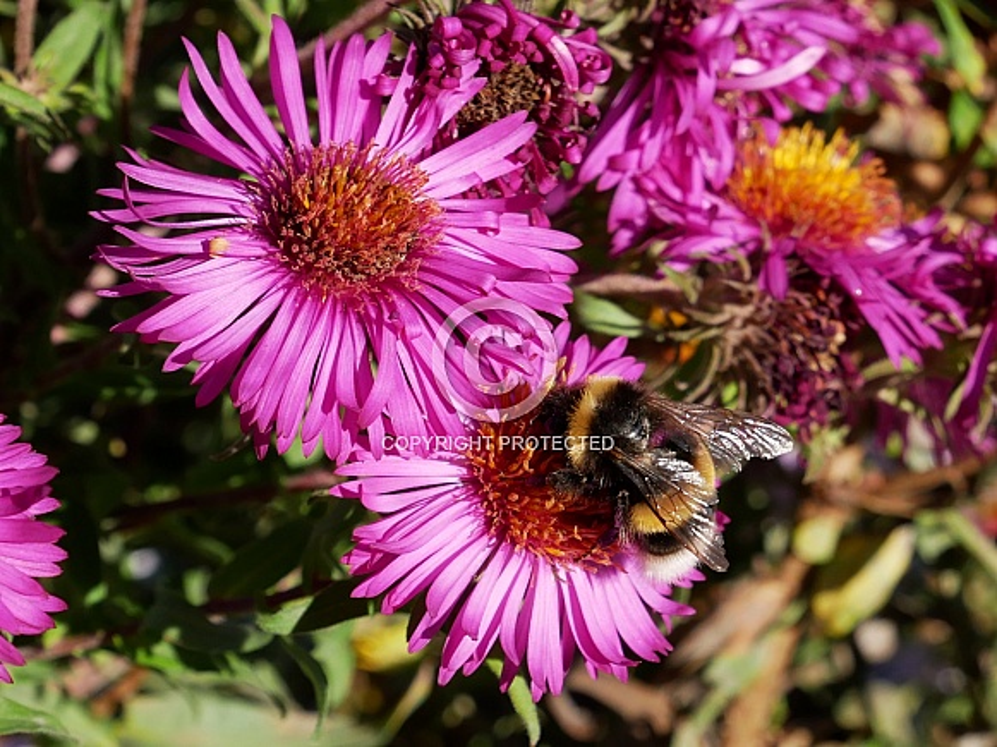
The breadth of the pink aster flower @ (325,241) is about 1.5 inches.
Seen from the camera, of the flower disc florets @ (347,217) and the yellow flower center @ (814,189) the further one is the yellow flower center.
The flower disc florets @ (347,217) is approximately 0.6 inches in width.
